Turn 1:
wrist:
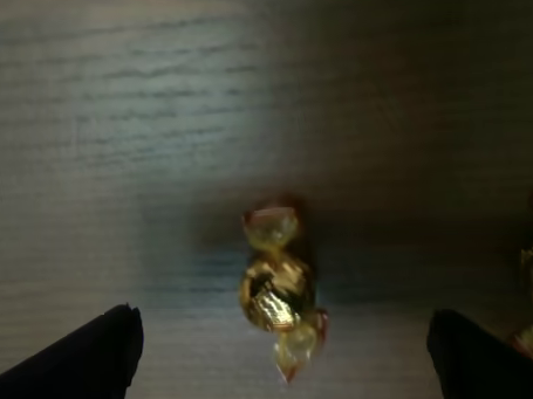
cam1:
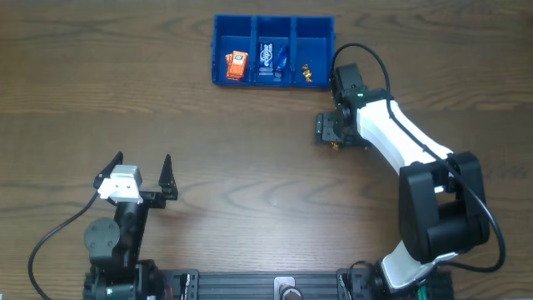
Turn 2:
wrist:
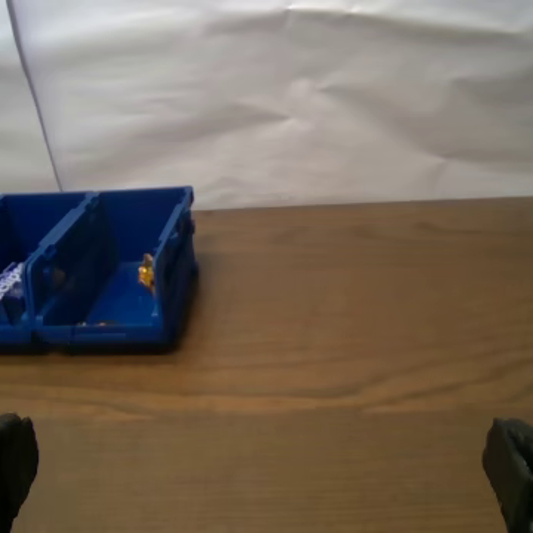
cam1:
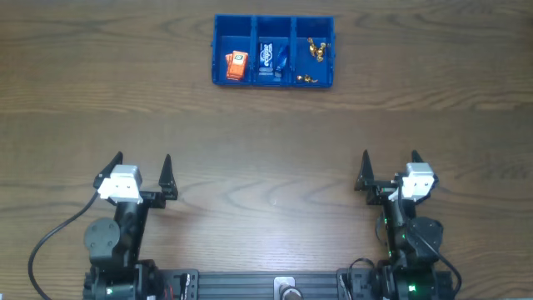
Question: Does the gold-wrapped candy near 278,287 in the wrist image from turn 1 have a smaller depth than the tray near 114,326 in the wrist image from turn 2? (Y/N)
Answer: Y

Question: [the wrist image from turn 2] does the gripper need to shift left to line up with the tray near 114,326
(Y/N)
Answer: Y

